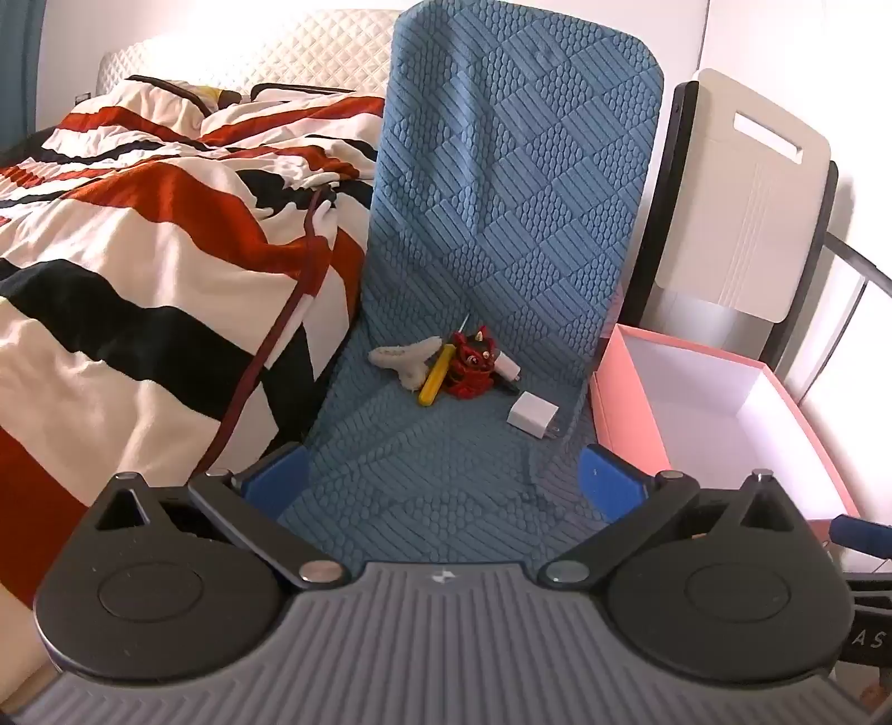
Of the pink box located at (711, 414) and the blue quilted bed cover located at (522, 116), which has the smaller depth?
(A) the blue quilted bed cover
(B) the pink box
(A) the blue quilted bed cover
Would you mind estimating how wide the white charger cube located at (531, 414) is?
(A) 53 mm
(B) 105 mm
(A) 53 mm
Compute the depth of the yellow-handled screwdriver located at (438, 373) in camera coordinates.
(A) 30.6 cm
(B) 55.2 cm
(B) 55.2 cm
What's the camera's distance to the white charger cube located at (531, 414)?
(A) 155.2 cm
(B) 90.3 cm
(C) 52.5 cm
(C) 52.5 cm
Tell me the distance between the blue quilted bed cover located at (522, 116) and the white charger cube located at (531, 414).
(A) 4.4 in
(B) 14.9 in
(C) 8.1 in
(B) 14.9 in
